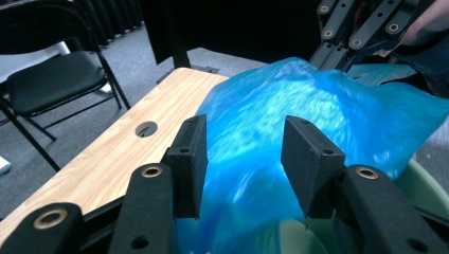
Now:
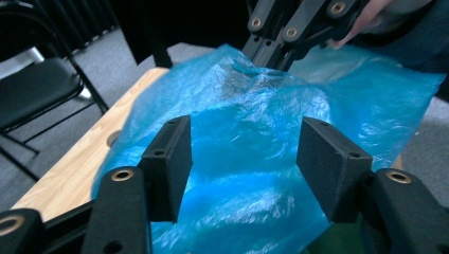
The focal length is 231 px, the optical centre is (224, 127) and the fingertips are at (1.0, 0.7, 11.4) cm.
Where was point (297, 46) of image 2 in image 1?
[359, 52]
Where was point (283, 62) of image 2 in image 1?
[347, 64]
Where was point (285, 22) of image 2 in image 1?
[348, 35]
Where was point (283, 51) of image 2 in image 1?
[348, 55]
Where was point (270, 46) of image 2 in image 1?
[340, 51]
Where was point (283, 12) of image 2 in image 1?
[344, 27]
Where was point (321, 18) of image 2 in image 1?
[379, 33]
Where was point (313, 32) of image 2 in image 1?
[372, 43]
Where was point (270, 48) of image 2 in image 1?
[340, 53]
